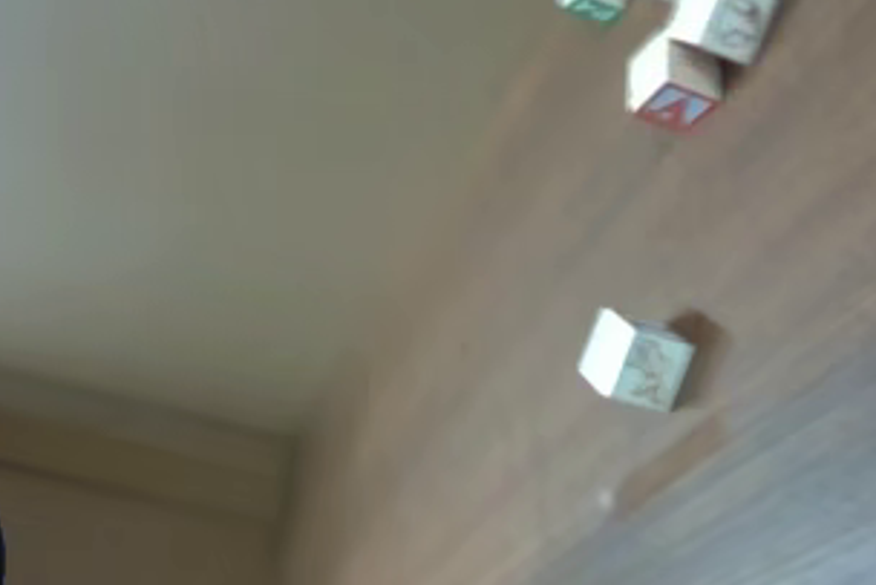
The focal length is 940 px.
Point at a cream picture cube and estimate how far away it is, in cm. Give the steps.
Pixel: (638, 358)
Edges: (585, 345), (680, 377)
Size in pixels = √((680 - 585)² + (377 - 345)²) = 100 px
Physical size ≈ 4.1 cm
Distance from the camera = focal length · physical size / size in pixels = 940 · 4.1 / 100 = 38.5 cm
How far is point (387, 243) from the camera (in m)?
0.872
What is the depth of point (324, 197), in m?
0.831
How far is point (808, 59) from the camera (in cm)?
36.4
